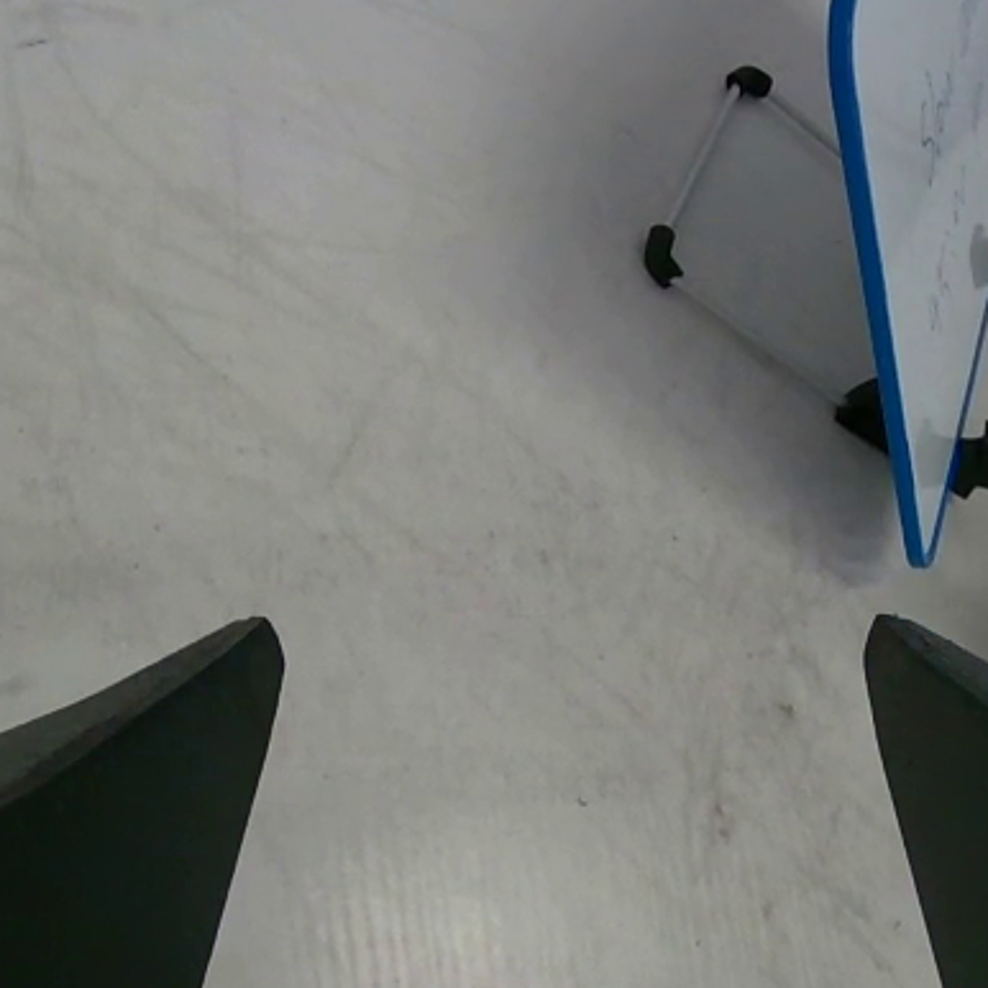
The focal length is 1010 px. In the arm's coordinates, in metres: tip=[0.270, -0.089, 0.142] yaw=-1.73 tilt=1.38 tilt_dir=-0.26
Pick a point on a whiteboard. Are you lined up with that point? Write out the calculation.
Whiteboard: at (920, 34)
Where the gripper would land if lowered straight down: (332, 800)
Error right in the image ≈ 0.122 m
Error up in the image ≈ 0.221 m
Image right, in the arm's axes = (cos(yaw), sin(yaw)) = (cos(-1.73), sin(-1.73)) = (-0.159, -0.987)
Image up, in the arm's axes = (-sin(yaw), cos(yaw)) = (0.987, -0.159)
Move = error right × image right + error up × image up = 0.122 × (-0.159, -0.987) + 0.221 × (0.987, -0.159) = (0.199, -0.156) m
Target = tip + move = (0.270, -0.089) + (0.199, -0.156) = (0.469, -0.245) m
Length of the move = √(0.199² + (-0.156)²) = 0.253 m
Lined up (within 0.02 m)? 0.253 ≥ 0.02, so no
